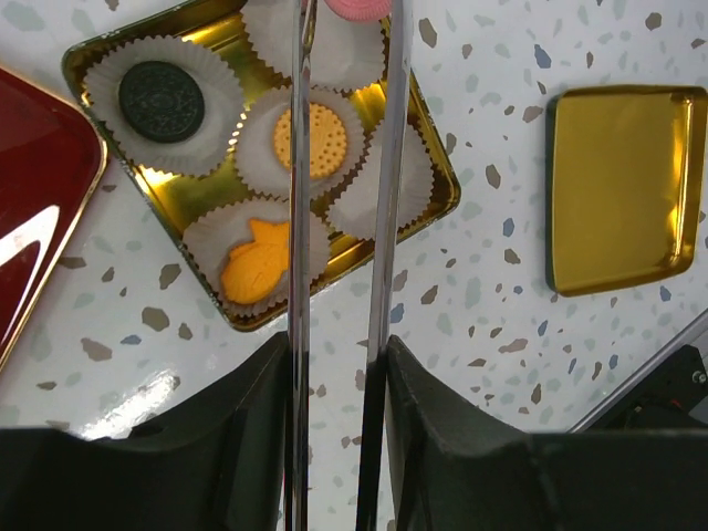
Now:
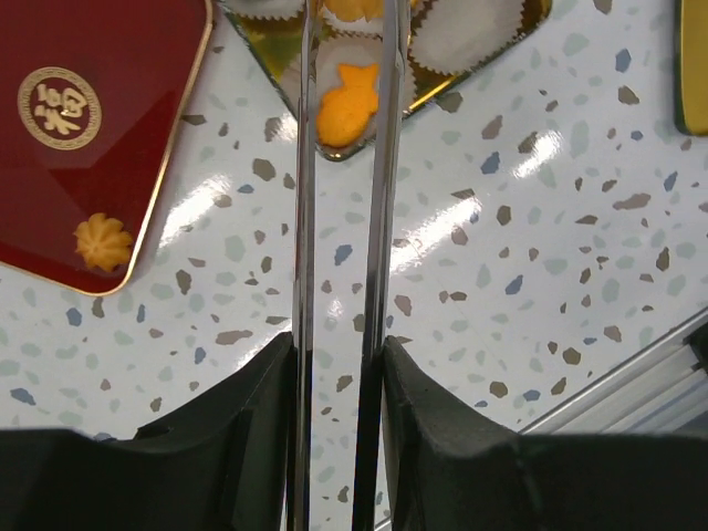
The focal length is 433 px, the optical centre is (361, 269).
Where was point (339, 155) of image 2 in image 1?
[245, 315]
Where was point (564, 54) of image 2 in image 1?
[462, 219]
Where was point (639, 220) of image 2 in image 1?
[519, 361]
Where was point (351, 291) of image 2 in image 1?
hidden
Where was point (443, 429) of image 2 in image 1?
on the gripper
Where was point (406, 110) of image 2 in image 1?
[319, 274]
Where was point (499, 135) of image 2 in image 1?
[404, 288]
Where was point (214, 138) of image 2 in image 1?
[95, 284]
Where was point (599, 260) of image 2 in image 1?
[486, 398]
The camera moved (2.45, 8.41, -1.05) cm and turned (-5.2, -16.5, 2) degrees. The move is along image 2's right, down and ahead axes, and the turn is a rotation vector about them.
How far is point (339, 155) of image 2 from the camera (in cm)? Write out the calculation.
Same point in image 1: (245, 315)
Lens distortion: small
Corrected for the turn = (245, 315) rotated by (5.2, 16.5, -2) degrees = (374, 276)
Disparity in y = 276 - 155 = 121 px
Pixels from centre = 276 - 269 = 7 px
Depth = (focal length * move down - pixels from centre * move ahead) / disparity = (433 * 8.41 - 7 * (-1.05)) / 121 = (3641.53 - (-7.35)) / 121 = 3648.88 / 121 = 30.2 cm
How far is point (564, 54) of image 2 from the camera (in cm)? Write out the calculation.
Same point in image 1: (462, 219)
Lens distortion: small
Corrected for the turn = (462, 219) rotated by (5.2, 16.5, -2) degrees = (607, 163)
Disparity in y = 163 - 54 = 109 px
Pixels from centre = 163 - 269 = -106 px
Depth = (focal length * move down - pixels from centre * move ahead) / disparity = (433 * 8.41 - (-106) * (-1.05)) / 109 = (3641.53 - 111.3) / 109 = 3530.23 / 109 = 32.4 cm
